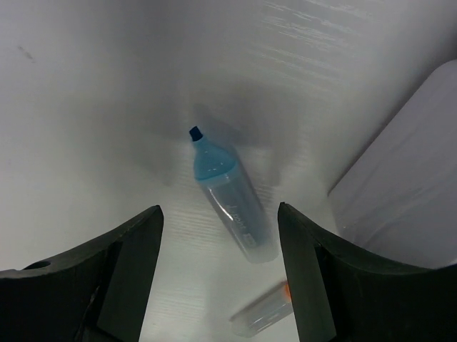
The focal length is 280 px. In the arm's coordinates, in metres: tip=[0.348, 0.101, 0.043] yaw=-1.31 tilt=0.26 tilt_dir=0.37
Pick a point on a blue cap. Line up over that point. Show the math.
Blue cap: pixel (196, 135)
Going straight down, the gripper lands at: (220, 201)
Offset right in the picture ≈ -0.010 m
Offset up in the picture ≈ 0.040 m
Picture right, in the arm's axes = (cos(yaw), sin(yaw)) = (cos(-1.31), sin(-1.31)) = (0.258, -0.966)
Picture up, in the arm's axes = (-sin(yaw), cos(yaw)) = (0.966, 0.258)
Move = offset right × picture right + offset up × picture up = -0.010 × (0.258, -0.966) + 0.040 × (0.966, 0.258) = (0.036, 0.020) m
Goal = tip + move = (0.348, 0.101) + (0.036, 0.020) = (0.384, 0.121) m
Length of the move = √(0.036² + 0.020²) = 0.041 m
Already lined up (within 0.02 m)? 0.041 ≥ 0.02, so no
